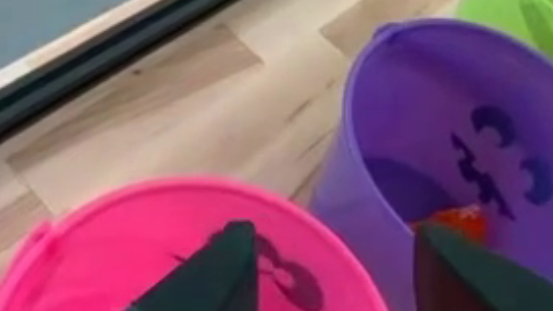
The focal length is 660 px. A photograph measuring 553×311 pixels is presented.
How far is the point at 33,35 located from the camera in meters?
1.387

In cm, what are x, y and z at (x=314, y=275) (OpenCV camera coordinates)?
(1.6, 5.0, 27.8)

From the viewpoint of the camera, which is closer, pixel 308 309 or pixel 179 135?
pixel 308 309

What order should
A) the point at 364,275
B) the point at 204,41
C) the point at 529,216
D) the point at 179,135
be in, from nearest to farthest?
the point at 364,275, the point at 529,216, the point at 179,135, the point at 204,41

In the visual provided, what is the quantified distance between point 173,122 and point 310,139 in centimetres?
8.7

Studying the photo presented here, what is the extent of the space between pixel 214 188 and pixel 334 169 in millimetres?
77

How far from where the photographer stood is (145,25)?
41.8cm

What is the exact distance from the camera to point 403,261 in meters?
0.286

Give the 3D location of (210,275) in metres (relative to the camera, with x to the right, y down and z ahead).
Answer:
(-0.008, 0.015, 0.084)

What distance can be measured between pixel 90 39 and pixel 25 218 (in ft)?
0.382

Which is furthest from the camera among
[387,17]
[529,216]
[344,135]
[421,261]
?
[387,17]

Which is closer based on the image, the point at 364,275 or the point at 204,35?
the point at 364,275

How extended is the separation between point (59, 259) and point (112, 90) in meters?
0.179

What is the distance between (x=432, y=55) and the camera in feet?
1.169

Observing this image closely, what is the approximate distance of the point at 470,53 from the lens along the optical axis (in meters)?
0.356

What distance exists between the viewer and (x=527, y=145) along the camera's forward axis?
37.0 centimetres

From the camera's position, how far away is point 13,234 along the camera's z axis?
1.128 ft

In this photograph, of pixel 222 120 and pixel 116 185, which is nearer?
pixel 116 185

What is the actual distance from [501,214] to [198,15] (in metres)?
0.232

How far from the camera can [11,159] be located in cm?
36.3

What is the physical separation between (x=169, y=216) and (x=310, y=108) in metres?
0.187

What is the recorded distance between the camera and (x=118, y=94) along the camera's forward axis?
0.401 meters

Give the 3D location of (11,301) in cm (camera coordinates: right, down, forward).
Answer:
(-8.9, 4.9, 22.1)
